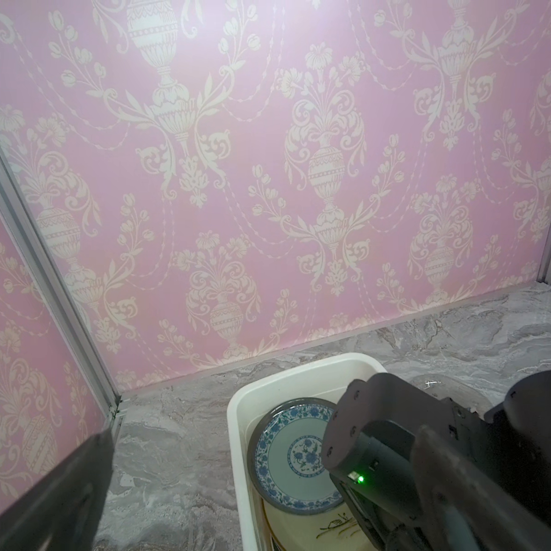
(1) Determine the left-right offset of the blue-patterned plate at <288, 473> from the fingertips. Use millimetres. Digits only. Count left as positive.
Solution: -34
(2) Say whether the arm needs to shift left or right to align with the white plastic bin at <318, 379>.
Solution: right
(3) how far is the blue-patterned plate at <288, 473> off the gripper line vertically in the hand cam
Use millimetres. Digits only. Use signs: + is up.
Solution: -275
(4) How far forward until the jaws are level with the blue-patterned plate at <288, 473> in millimetres? Digits only.
Solution: 164
(5) tcp to the white plastic bin at <318, 379> along the approach axis, how far
Use millimetres. Digits only.
Solution: 291
